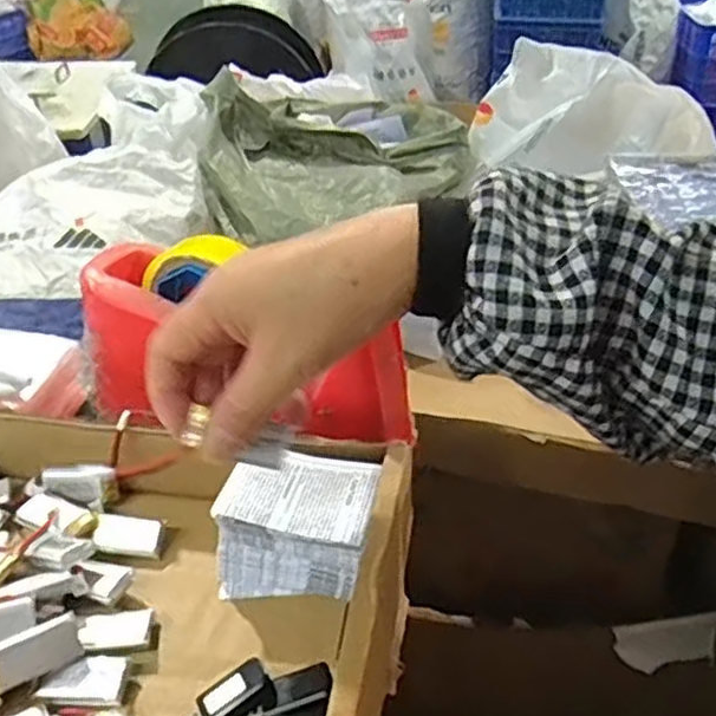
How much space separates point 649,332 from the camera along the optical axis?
0.908 feet

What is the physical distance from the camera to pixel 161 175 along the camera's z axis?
4.124 ft

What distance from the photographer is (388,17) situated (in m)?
2.501

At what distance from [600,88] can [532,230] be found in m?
1.140

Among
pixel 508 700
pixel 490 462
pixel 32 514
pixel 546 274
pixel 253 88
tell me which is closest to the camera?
pixel 546 274

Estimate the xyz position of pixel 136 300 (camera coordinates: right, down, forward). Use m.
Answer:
(-0.127, -0.034, 0.450)

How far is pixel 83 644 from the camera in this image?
1.180 feet

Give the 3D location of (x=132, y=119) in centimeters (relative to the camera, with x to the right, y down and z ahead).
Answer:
(-43.9, -46.9, 151.5)

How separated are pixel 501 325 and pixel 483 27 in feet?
8.848

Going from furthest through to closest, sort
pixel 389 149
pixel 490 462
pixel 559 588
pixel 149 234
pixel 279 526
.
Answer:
pixel 389 149 > pixel 149 234 > pixel 559 588 > pixel 490 462 > pixel 279 526

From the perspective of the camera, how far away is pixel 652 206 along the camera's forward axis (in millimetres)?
855

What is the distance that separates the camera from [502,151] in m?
1.407

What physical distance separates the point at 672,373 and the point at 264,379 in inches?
6.10

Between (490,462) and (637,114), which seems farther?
(637,114)

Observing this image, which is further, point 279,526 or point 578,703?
point 578,703

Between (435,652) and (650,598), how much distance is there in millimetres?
267

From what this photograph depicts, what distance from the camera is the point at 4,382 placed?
460mm

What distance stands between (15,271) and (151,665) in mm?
935

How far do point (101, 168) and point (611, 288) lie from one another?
1.125 m

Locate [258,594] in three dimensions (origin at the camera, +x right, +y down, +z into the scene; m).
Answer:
(-0.049, 0.117, 0.390)

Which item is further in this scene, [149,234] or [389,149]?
[389,149]

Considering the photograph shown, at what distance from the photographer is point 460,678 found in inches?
36.97

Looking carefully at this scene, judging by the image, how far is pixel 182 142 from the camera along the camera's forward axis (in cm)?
157.1
